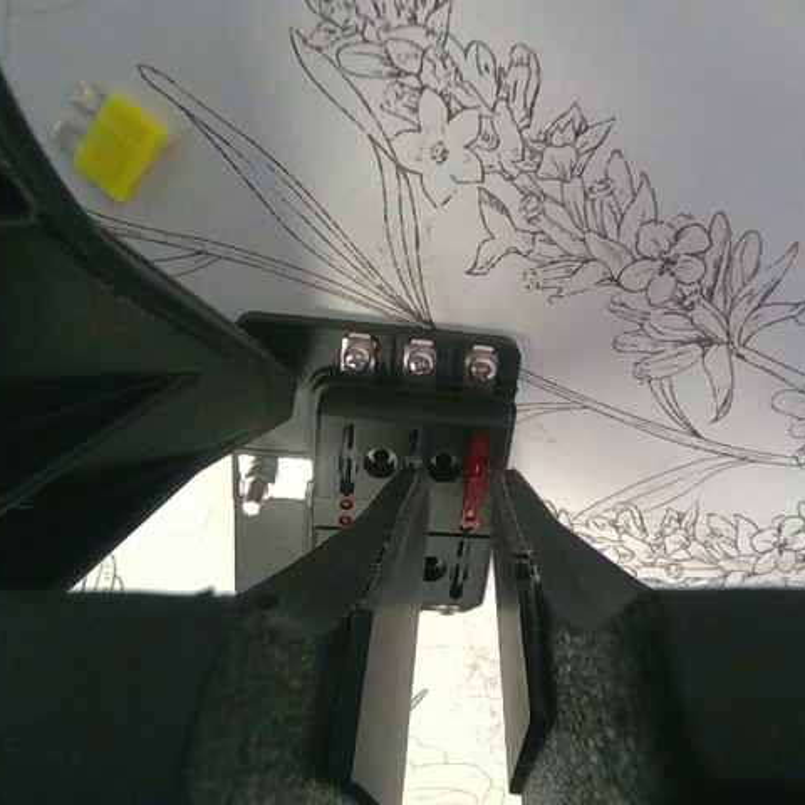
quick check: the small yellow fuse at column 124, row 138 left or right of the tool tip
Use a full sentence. The small yellow fuse at column 124, row 138 lies to the gripper's left.
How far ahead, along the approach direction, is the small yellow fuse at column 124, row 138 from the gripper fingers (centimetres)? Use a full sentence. To be level with the small yellow fuse at column 124, row 138, the gripper must still advance 5.1 centimetres.
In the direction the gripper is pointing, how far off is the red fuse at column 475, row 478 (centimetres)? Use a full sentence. Projected onto the approach axis, the distance from the fingertips to the red fuse at column 475, row 478 comes to 0.6 centimetres.
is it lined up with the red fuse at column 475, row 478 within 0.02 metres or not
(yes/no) Yes.
